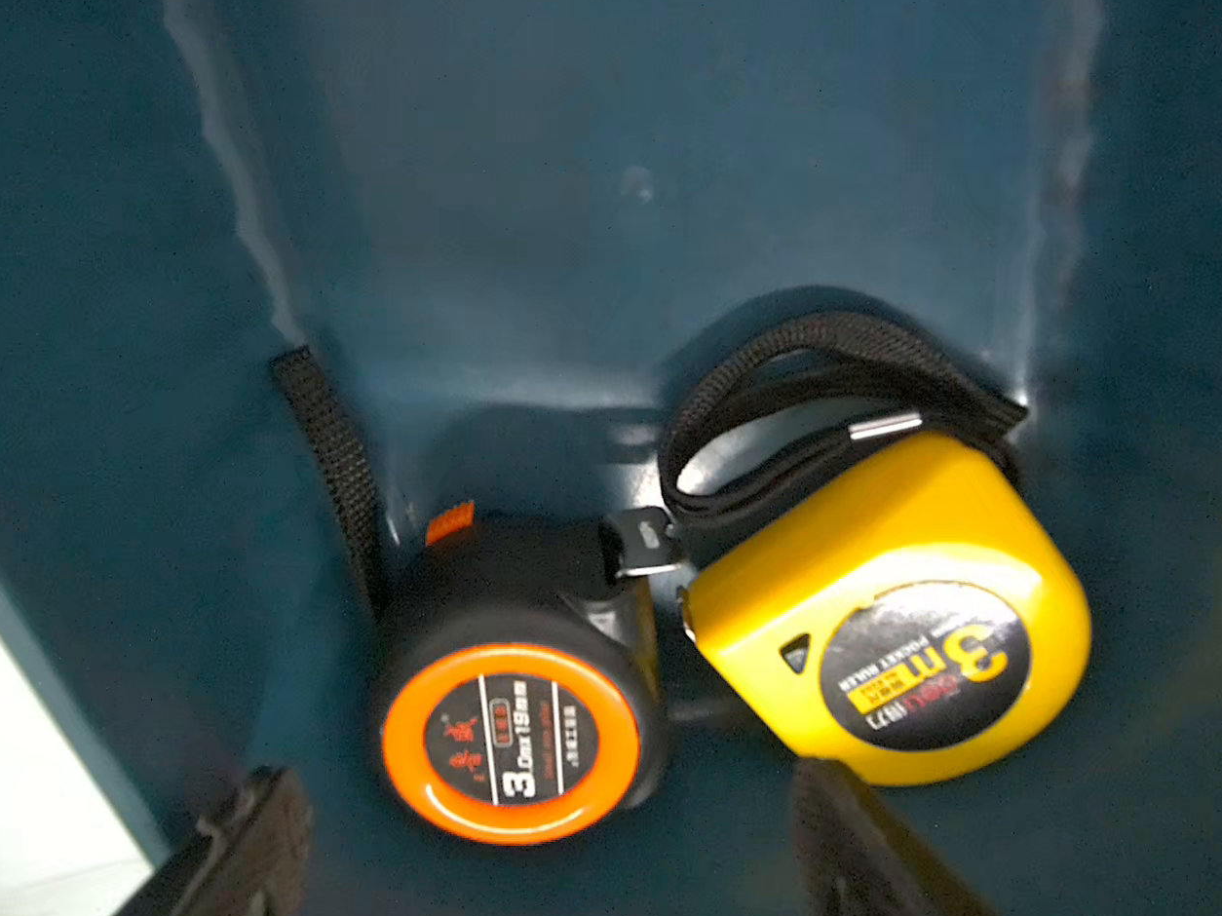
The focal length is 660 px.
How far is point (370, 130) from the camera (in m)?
0.111
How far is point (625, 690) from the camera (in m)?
0.112
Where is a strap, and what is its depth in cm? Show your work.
Location: (882, 363)
Edge pixels: (816, 314), (847, 468)
Apparent size = √((847 − 816)² + (468 − 314)²) = 157 px
Physical size ≈ 2.7 cm
Depth = focal length × physical size / apparent size = 660 × 2.7 / 157 = 11.4 cm
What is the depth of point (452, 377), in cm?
12.8
